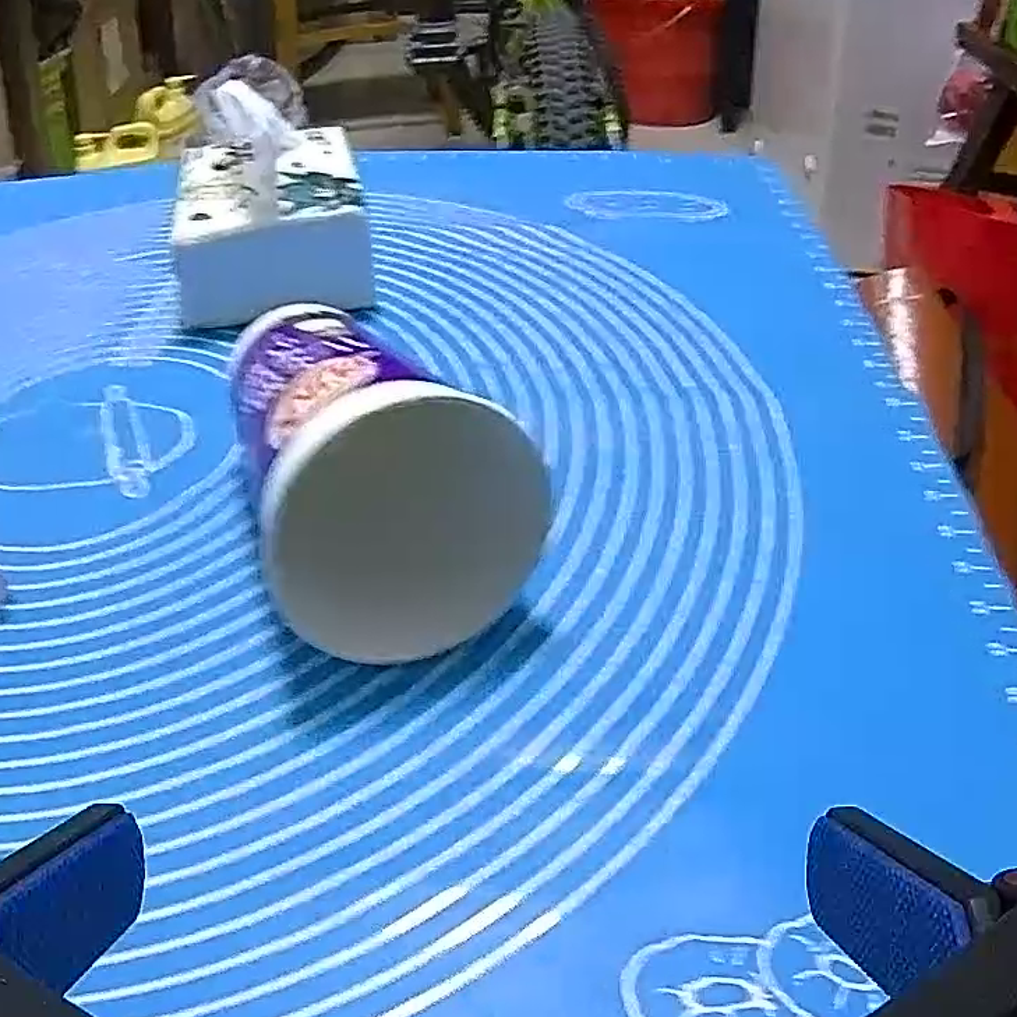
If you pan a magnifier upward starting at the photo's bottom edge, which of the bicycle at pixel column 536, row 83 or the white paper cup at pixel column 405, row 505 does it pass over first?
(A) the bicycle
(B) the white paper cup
B
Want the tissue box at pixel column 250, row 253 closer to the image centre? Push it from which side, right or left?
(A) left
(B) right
A
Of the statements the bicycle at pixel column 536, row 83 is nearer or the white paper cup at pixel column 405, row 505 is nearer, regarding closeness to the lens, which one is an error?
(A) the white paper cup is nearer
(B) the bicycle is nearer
B
